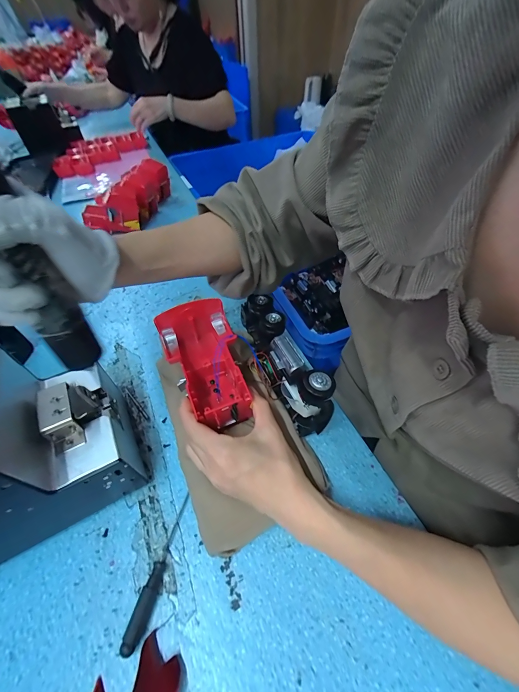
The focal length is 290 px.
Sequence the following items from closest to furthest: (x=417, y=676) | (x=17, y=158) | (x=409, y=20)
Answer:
1. (x=409, y=20)
2. (x=417, y=676)
3. (x=17, y=158)

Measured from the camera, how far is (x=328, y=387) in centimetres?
29.0

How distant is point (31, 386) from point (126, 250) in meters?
0.185

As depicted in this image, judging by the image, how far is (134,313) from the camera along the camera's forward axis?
47.1cm

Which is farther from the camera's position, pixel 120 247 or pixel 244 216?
pixel 244 216

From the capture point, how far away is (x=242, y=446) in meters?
0.247

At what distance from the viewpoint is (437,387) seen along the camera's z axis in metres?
0.223

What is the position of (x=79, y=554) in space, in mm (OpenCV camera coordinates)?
(-170, 197, 271)

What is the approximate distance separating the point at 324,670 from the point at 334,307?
27.53 inches

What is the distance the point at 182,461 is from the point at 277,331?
0.602 ft

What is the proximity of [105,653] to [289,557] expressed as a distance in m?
0.163

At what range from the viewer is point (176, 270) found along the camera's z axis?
11.00 inches

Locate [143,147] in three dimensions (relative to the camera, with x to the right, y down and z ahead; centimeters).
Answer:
(-41.2, -70.8, 102.3)

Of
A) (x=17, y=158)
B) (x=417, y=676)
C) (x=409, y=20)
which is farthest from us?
(x=17, y=158)

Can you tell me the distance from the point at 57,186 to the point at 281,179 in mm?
823

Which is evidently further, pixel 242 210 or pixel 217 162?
pixel 217 162

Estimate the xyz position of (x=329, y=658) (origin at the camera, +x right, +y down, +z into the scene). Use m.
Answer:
(0.055, 0.244, 0.224)

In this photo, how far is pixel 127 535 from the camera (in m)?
0.280

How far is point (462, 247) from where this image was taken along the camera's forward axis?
15.9 cm

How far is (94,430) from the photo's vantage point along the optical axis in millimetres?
264

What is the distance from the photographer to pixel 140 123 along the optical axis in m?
0.879

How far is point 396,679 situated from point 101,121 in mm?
1683

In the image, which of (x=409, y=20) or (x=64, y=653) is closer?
(x=409, y=20)
